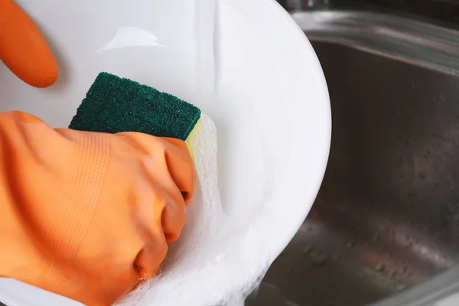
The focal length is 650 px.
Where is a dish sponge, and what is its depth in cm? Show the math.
Location: (135, 110)
Edges: (83, 102), (199, 121)
Size in pixels = sqrt((199 - 83)^2 + (121 - 102)^2) = 118 px
True size: about 7.5 cm
Depth = focal length * true size / size in pixels = 650 * 7.5 / 118 = 41.3 cm
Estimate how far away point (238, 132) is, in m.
0.426
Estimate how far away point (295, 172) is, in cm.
37.2
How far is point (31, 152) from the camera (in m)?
0.348
